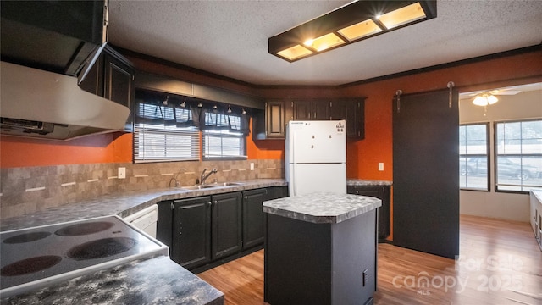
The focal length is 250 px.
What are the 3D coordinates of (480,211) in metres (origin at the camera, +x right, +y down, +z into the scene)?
(4.29, 1.21, 5.09)

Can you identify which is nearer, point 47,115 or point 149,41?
point 47,115

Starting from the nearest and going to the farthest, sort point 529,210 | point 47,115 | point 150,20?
point 47,115 < point 150,20 < point 529,210

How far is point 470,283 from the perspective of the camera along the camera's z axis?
2479 mm

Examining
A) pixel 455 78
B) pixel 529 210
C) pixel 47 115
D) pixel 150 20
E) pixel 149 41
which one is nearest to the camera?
pixel 47 115

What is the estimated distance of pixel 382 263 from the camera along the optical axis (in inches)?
118

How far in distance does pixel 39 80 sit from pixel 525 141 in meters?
6.92

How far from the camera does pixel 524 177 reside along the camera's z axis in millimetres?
4801

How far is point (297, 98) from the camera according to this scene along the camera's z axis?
157 inches

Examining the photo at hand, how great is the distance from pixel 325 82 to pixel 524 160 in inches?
169

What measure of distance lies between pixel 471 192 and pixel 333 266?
518 centimetres

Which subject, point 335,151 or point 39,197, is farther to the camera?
point 335,151

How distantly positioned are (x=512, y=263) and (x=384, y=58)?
286 cm

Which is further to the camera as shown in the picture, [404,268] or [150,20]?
[404,268]

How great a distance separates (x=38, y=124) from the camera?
4.37 ft

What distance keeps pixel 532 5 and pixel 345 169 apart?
2.37 m

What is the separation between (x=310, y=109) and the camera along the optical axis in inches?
157

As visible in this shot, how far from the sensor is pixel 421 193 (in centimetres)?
339

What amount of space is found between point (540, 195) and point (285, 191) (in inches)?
157

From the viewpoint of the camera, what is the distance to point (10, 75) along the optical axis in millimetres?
727

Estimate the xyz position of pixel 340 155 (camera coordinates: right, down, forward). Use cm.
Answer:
(101, 4, 359)

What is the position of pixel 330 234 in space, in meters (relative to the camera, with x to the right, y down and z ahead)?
(0.41, 0.56, 1.69)

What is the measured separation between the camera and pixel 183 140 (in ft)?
11.0
